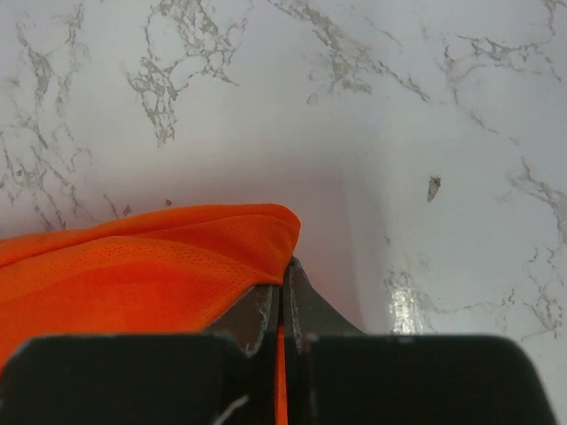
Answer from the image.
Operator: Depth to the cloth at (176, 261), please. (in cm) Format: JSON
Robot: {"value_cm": 14.7}
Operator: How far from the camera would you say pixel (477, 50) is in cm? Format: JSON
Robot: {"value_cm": 17.8}
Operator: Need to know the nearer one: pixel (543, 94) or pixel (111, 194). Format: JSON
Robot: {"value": "pixel (543, 94)"}
